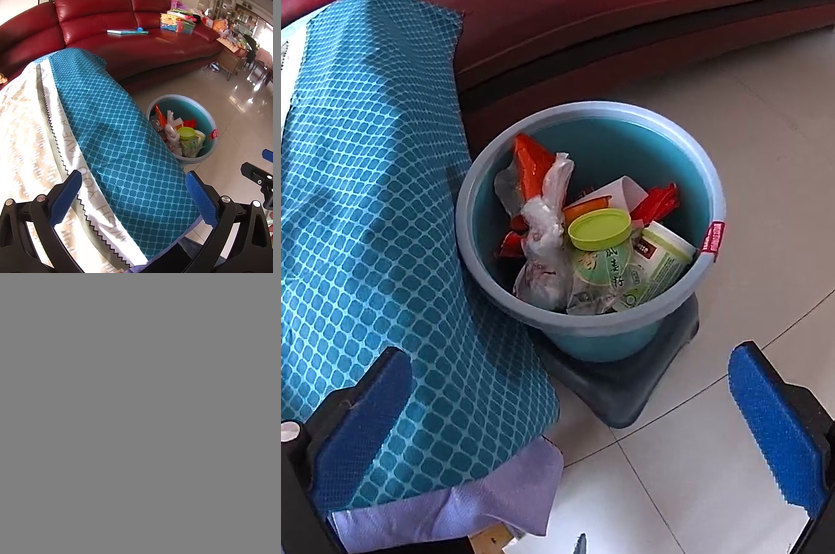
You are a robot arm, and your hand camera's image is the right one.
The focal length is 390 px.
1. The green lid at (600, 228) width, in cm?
about 5.6cm
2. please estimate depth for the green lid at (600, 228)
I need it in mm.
about 337mm
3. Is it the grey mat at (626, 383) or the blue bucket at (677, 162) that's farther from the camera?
the grey mat
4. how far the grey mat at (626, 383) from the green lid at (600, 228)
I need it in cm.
about 30.1cm
